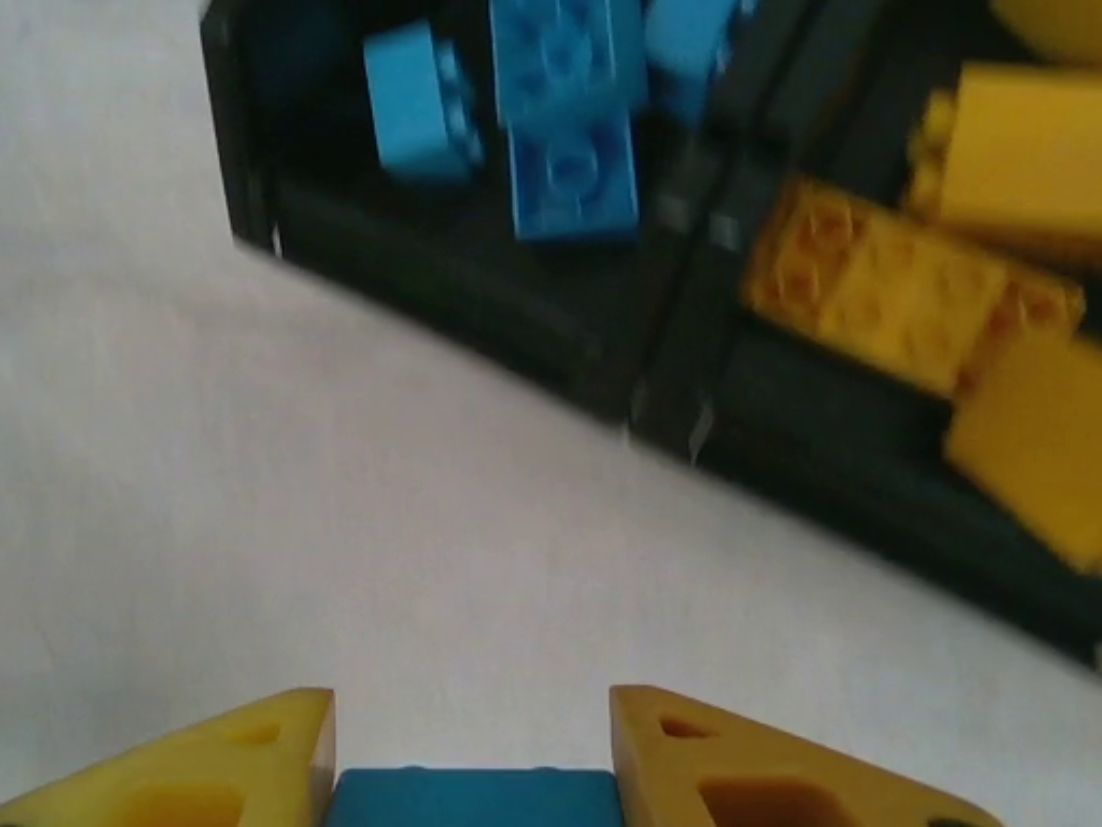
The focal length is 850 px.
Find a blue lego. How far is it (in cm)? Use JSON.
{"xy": [416, 80], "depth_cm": 22.1}
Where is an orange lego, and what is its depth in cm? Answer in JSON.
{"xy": [900, 296], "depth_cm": 19.3}
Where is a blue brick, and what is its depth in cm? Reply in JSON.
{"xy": [569, 24], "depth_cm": 20.4}
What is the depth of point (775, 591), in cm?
21.6
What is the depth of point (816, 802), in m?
0.069
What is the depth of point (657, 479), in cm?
22.7
